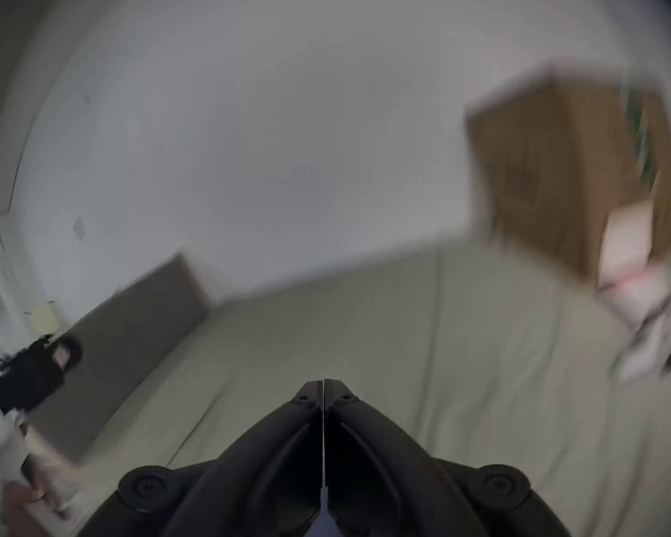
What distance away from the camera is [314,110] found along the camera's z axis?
913 millimetres

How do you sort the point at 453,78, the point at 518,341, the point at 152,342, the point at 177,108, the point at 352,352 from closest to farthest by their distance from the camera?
the point at 518,341
the point at 352,352
the point at 453,78
the point at 152,342
the point at 177,108

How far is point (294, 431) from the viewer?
7.0 cm

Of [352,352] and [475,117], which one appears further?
[475,117]

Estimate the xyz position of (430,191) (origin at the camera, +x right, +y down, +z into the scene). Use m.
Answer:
(0.391, -0.317, 0.959)

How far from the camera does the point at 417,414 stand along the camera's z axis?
344 mm

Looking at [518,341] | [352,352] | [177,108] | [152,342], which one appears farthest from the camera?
[177,108]

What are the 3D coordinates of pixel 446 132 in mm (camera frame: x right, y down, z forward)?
(447, -544, 854)

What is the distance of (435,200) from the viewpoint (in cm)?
96.9

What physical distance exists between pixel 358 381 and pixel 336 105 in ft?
3.222

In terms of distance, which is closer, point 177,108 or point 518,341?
point 518,341

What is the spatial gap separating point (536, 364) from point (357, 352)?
376mm

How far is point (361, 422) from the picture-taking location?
7.3 centimetres

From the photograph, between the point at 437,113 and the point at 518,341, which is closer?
the point at 518,341

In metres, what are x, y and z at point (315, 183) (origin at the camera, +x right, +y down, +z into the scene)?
(-0.081, -0.361, 1.033)

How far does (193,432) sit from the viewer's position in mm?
463

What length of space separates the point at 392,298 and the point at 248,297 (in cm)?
88.3

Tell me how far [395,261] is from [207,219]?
95.8cm

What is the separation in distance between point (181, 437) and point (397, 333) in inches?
23.56

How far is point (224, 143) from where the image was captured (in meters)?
1.019

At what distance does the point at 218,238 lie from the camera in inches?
48.17

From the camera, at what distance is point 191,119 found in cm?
98.7

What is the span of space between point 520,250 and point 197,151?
56.47 inches
